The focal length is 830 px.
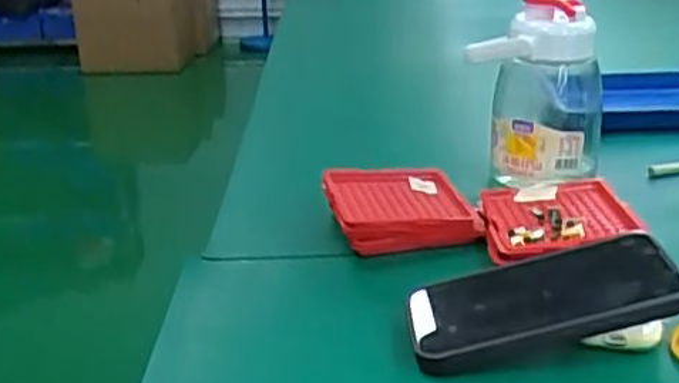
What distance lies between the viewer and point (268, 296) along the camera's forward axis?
1.803ft

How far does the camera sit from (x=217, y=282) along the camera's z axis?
1.852ft

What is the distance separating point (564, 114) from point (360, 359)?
16.08 inches

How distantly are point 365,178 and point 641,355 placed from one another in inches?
10.41

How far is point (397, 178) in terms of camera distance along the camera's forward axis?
0.65m

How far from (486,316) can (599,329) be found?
0.07 m

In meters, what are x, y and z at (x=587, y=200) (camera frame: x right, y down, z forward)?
(0.192, 0.007, 0.632)

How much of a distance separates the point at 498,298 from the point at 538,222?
0.378 ft

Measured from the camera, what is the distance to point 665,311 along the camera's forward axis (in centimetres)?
44.7

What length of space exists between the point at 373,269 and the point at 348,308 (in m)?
0.05

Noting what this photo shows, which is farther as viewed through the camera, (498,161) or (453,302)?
(498,161)

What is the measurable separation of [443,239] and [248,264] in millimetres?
140

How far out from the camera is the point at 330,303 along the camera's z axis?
1.743 feet

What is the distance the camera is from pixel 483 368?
454 mm

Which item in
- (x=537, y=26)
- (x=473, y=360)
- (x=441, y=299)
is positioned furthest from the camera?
(x=537, y=26)

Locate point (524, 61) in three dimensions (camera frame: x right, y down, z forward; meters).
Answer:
(0.153, -0.107, 0.676)

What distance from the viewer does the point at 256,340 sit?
51.5 centimetres

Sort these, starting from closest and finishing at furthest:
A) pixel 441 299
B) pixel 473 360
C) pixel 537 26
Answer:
pixel 473 360 < pixel 441 299 < pixel 537 26

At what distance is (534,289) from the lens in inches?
19.51

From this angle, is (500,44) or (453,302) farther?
(500,44)

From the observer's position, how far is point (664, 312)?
0.45 metres

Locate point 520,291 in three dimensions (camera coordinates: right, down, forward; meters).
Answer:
(0.110, 0.060, 0.496)

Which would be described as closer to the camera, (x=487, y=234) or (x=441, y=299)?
(x=441, y=299)
